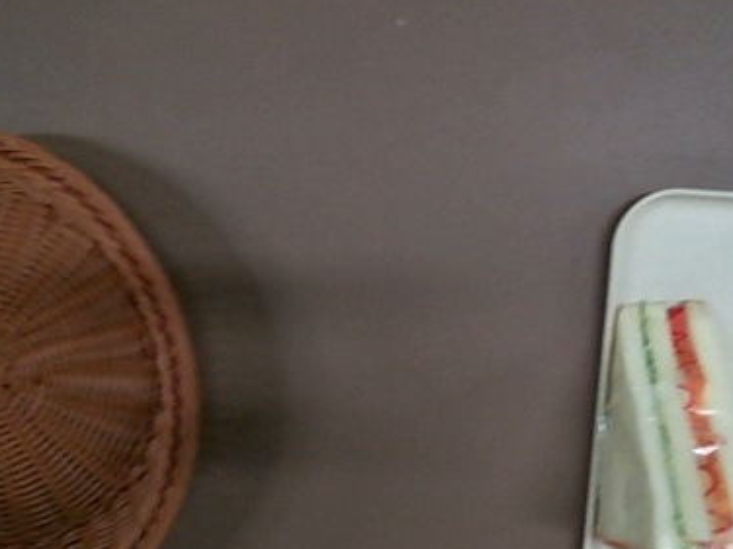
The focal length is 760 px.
Is pixel (151, 83) less than 0.7 metres from the camera? (yes/no)
Answer:
Yes
Say whether the sandwich at pixel (685, 434) sits closer to the lens than pixel (83, 118) does. (yes/no)
Answer:
Yes
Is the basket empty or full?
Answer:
The part of the basket in view is empty.
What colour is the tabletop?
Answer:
Greyish brown
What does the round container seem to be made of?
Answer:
It seems to be made of woven wicker or a similar material.
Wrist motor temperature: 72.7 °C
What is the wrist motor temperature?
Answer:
The wrist motor temperature is 72.7 °C.
